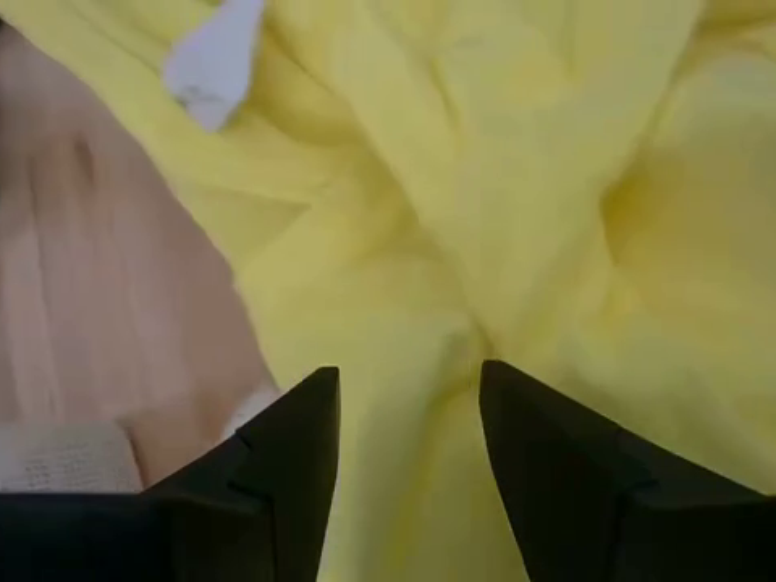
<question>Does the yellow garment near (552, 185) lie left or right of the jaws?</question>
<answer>Right, no doubt.</answer>
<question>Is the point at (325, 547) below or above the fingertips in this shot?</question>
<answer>In the shot, the point at (325, 547) is below the fingertips.</answer>
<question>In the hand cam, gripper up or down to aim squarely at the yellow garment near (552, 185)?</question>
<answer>Direction: up.</answer>
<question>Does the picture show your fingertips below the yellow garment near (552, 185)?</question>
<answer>Yes.</answer>
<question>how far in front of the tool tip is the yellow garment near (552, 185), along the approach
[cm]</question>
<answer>6 centimetres in the pointing direction.</answer>
